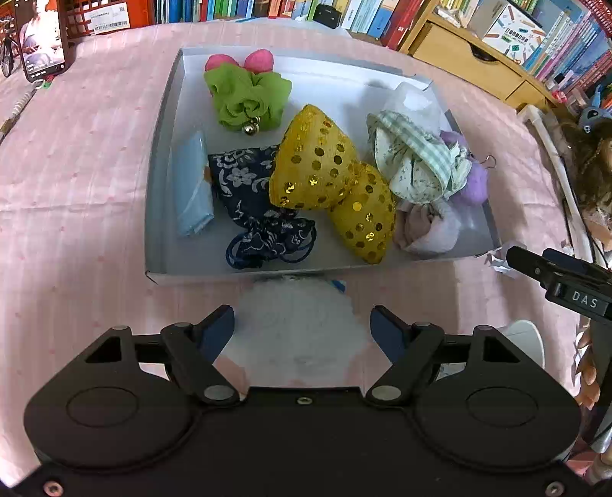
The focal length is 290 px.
Q1. To put the green scrunchie at (243,95) where the white tray at (347,90) is, should it go right or left in the photo?
a) left
b) right
A1. b

Q2. Is the yellow sequined fabric at (311,176) small enough across to fit between gripper fingers set to 8 cm?
a) Yes
b) No
A2. a

Q3. i want the white tray at (347,90) where the yellow sequined fabric at (311,176) is. how far left/right, up/down and forward/back in camera terms?
a) 4.3 cm to the left, then 12.5 cm down, then 11.1 cm back
b) 4.3 cm to the right, then 12.5 cm down, then 11.1 cm back
c) 4.3 cm to the left, then 12.5 cm up, then 11.1 cm back
d) 4.3 cm to the right, then 12.5 cm up, then 11.1 cm back
A3. a

Q4. Would carrying the white tray at (347,90) to the green scrunchie at (243,95) move it farther from the camera or closer to the camera?
a) farther
b) closer
A4. b

Q5. In the image, should the yellow sequined fabric at (311,176) move up or down to reach the green scrunchie at (243,95)?
a) up
b) down
A5. a

